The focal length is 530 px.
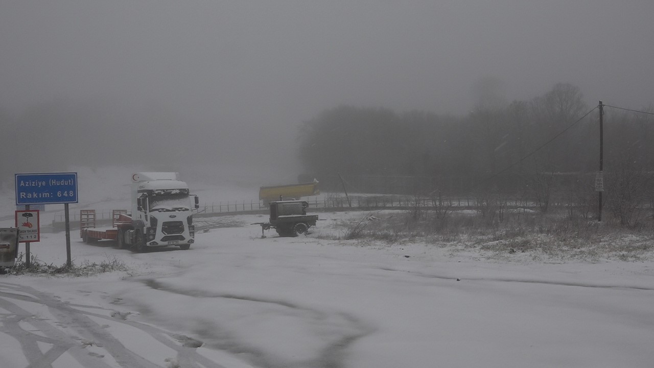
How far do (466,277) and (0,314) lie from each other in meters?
9.30

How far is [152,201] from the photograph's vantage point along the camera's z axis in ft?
75.9

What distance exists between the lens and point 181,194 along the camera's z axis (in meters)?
23.8

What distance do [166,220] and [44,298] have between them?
12837 millimetres

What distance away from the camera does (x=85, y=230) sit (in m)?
31.1

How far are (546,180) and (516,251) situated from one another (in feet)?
95.7

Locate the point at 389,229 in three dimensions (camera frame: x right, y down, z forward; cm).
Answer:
(339, 250, 2895)

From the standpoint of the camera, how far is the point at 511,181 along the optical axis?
6844 cm

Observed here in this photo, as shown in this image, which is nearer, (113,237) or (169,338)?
(169,338)

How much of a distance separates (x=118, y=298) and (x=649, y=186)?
34.9 metres

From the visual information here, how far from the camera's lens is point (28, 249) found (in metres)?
14.3

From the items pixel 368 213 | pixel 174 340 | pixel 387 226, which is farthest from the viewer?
pixel 368 213

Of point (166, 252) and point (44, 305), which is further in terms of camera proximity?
point (166, 252)

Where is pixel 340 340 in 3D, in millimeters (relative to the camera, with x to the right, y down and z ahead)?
(181, 2093, 7090)

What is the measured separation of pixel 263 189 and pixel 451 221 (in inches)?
1790

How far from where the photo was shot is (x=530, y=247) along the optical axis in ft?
56.7

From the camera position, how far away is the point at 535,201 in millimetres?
42344

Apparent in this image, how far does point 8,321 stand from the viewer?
26.6 feet

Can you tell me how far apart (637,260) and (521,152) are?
64.8 meters

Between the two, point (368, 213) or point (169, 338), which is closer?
point (169, 338)

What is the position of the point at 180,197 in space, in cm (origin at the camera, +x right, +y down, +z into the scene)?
(-654, 58, 2370)

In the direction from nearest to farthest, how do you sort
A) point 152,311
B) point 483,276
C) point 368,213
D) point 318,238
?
point 152,311
point 483,276
point 318,238
point 368,213

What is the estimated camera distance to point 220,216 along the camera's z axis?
5800 cm
